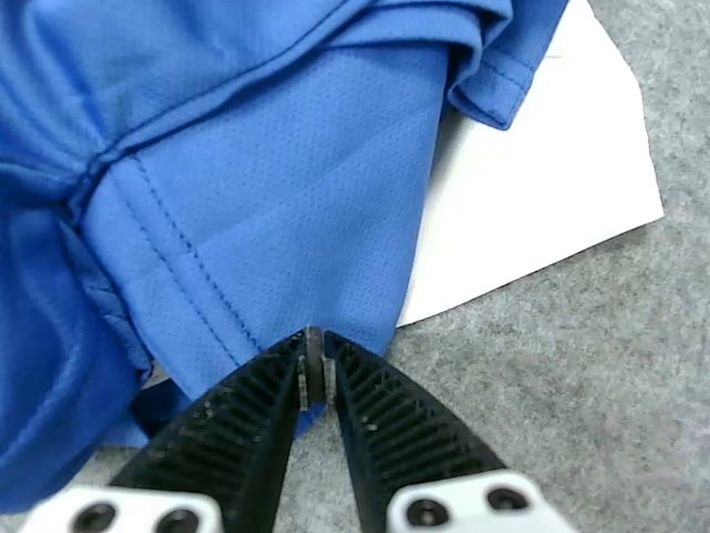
**Question:** Estimate the distance from the camera to point (628,30). Answer in a sentence.
**Answer:** Seen from the camera, point (628,30) lies at a depth of 162 millimetres.

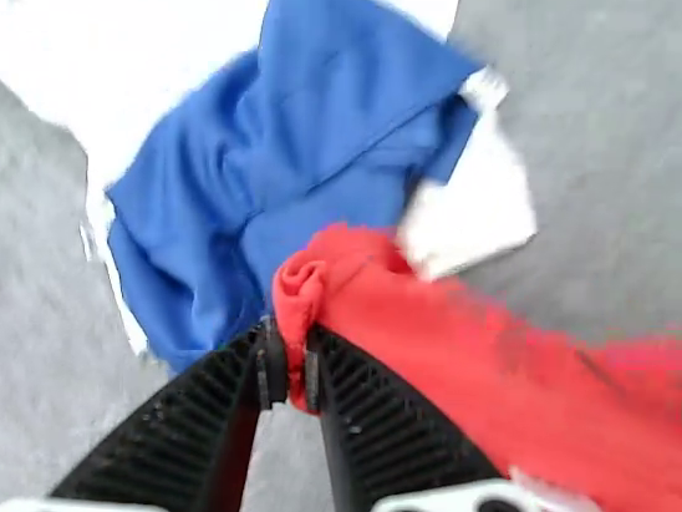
**Question:** Estimate the distance from the camera to point (41,176). Answer in a sentence.
**Answer:** Seen from the camera, point (41,176) lies at a depth of 303 millimetres.

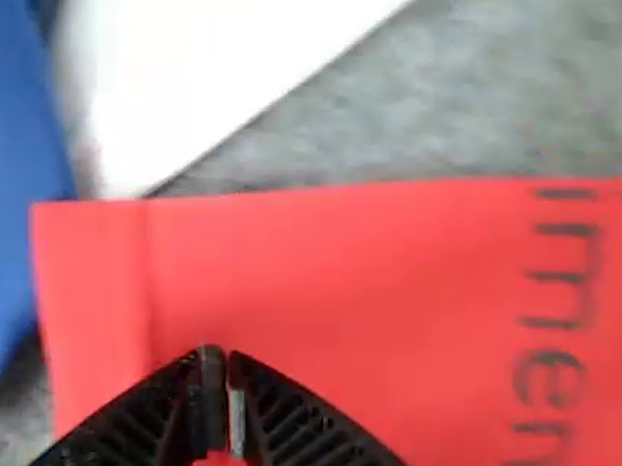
**Question:** Estimate the distance from the camera to point (211,223). Answer in a sentence.
**Answer:** Seen from the camera, point (211,223) lies at a depth of 123 millimetres.

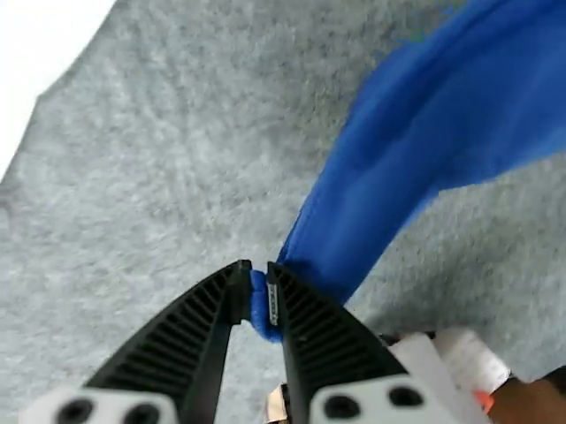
**Question:** Estimate the distance from the camera to point (319,48). Answer in a sentence.
**Answer:** Seen from the camera, point (319,48) lies at a depth of 139 millimetres.

